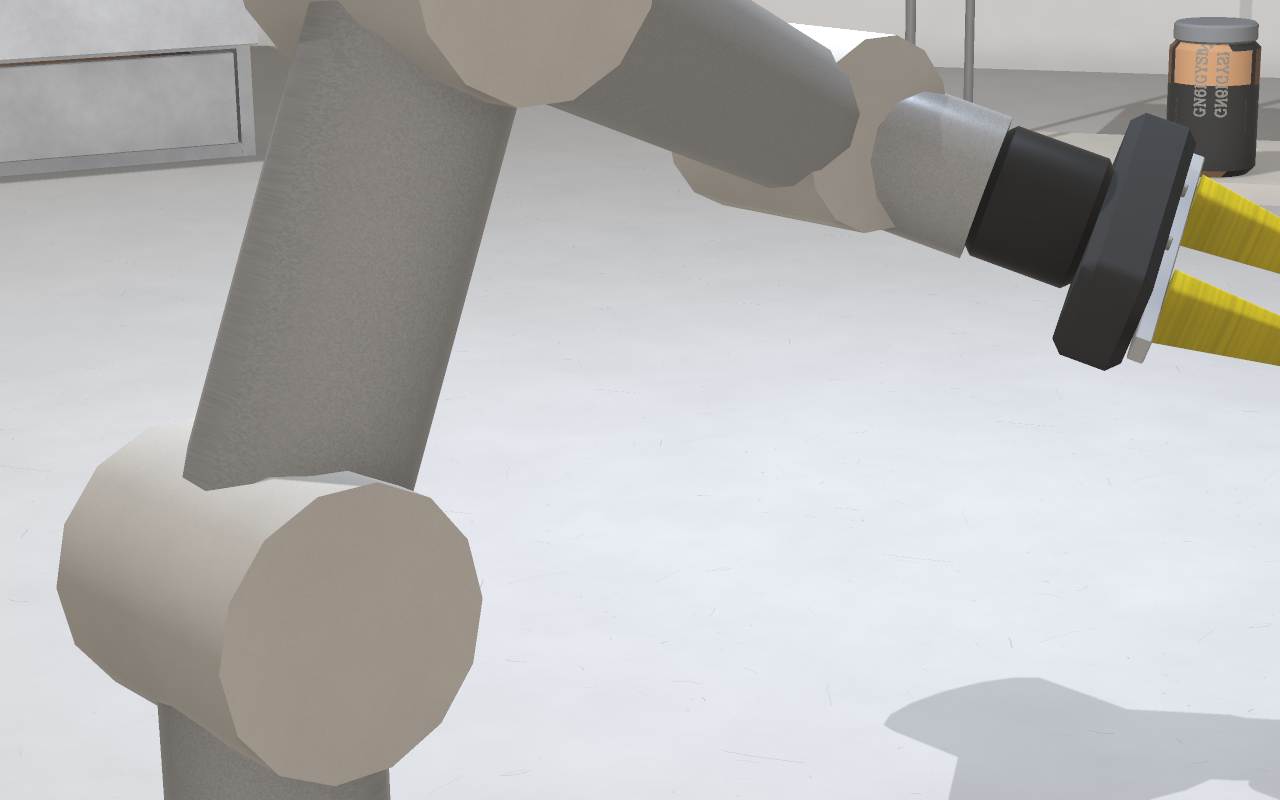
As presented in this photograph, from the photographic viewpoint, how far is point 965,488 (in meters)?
1.223

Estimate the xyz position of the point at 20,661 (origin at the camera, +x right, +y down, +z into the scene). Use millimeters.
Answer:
(-255, 107, 1010)

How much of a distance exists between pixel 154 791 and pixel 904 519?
16.88 inches

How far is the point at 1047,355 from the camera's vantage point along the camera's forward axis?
1482mm

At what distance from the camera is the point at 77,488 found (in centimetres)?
124.4

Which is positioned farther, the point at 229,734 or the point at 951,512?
the point at 951,512

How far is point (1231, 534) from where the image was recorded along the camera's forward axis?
114.7 cm

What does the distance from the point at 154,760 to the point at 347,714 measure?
0.373 metres

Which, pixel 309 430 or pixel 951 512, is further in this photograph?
pixel 951 512

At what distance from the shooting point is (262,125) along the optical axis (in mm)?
2420

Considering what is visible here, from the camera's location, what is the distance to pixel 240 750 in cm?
55.8

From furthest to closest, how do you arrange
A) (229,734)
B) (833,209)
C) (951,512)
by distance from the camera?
(951,512) → (833,209) → (229,734)

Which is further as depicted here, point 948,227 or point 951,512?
point 951,512

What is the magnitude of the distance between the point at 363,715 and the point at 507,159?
1.667m

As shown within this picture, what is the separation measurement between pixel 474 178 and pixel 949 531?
62.7 cm

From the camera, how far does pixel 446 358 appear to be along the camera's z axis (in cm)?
58.1

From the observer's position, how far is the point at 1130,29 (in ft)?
8.827

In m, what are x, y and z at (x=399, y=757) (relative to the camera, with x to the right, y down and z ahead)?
(-0.056, 0.083, 0.571)

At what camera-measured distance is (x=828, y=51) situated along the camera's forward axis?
2.811 feet

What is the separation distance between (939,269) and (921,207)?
854 millimetres

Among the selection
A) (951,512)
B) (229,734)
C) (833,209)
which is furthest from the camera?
(951,512)

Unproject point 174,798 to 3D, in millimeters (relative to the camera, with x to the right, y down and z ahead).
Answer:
(-110, 94, 582)

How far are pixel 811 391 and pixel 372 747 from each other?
86.2 centimetres
